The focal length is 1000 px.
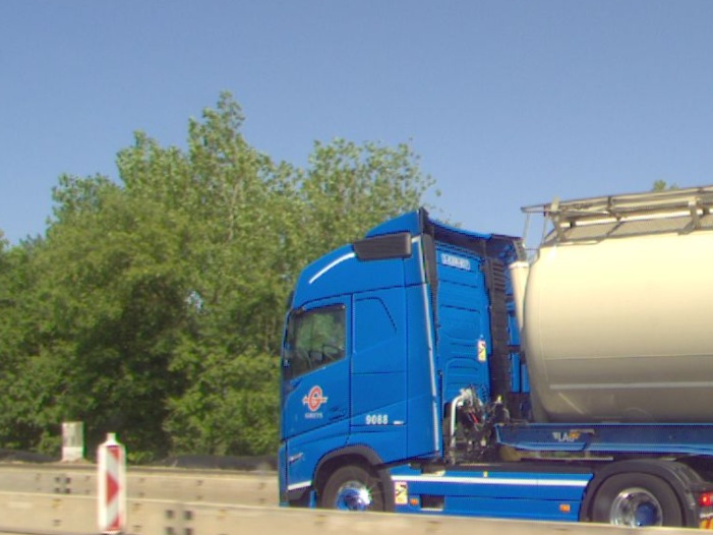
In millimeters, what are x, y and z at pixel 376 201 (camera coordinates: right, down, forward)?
(772, -2040, 34080)

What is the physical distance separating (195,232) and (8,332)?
10.8 meters

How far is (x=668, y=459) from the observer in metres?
10.5

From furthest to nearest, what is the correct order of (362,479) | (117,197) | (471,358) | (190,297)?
(117,197) > (190,297) > (362,479) > (471,358)

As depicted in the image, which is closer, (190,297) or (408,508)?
(408,508)

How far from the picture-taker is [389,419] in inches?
473

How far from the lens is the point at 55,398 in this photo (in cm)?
3975

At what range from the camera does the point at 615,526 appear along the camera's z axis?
8865mm

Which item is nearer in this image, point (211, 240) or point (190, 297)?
point (190, 297)

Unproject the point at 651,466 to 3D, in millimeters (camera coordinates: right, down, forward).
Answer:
(3251, 2097, 10650)

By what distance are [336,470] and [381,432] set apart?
83 cm

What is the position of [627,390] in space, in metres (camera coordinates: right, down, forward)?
(2.88, 1.23, 10.39)

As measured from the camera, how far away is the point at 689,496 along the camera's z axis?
9585 millimetres

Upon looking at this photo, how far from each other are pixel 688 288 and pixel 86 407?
29.3 meters

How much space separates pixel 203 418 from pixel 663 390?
27.2m

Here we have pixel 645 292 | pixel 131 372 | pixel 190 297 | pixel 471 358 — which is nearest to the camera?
pixel 645 292

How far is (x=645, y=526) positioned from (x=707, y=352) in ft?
6.05

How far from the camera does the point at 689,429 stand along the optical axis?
33.3 feet

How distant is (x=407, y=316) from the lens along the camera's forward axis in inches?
475

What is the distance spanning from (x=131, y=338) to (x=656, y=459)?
30.6 m

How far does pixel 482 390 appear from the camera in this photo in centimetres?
1223

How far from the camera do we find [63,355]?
4271 cm

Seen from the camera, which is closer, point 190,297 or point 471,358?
point 471,358
